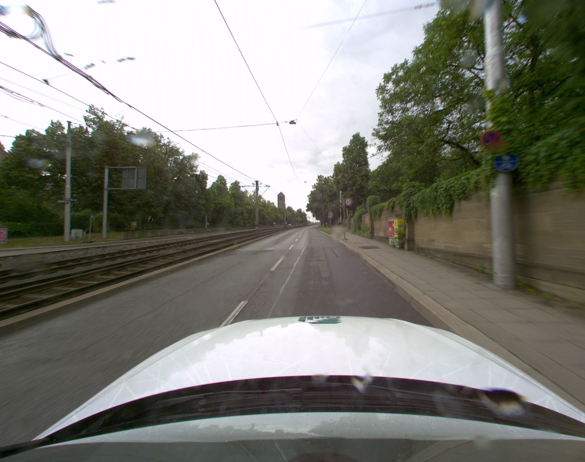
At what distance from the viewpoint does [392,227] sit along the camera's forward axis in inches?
516

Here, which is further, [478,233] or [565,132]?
[478,233]

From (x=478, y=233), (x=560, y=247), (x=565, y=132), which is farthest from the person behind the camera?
(x=478, y=233)

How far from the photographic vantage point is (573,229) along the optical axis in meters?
3.70

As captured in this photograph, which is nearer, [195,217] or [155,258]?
[155,258]

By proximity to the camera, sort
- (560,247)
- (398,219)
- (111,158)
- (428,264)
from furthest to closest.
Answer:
(111,158)
(398,219)
(428,264)
(560,247)

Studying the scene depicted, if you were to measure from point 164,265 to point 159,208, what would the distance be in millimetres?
29156

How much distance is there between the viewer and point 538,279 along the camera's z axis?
4.38m

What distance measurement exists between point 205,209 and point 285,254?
41.5m

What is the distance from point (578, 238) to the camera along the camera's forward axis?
3640 mm

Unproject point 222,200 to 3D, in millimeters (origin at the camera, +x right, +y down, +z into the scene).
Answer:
(-15197, -6849, 59227)

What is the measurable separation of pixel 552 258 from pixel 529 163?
1.69m

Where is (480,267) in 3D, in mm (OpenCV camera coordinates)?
(4701, 887, 6101)

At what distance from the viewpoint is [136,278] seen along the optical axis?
23.7 feet

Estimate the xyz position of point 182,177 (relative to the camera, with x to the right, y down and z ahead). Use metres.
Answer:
(-18.14, -8.88, 45.07)

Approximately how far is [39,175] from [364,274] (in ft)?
111

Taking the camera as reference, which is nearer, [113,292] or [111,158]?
[113,292]

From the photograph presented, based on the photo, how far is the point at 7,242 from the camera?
2166 centimetres

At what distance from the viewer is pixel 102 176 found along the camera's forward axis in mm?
28090

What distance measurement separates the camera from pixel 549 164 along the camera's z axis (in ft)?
12.8

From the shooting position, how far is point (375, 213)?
18.5 m

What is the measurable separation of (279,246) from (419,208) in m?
8.32

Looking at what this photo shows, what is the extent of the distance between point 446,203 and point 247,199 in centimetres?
7538
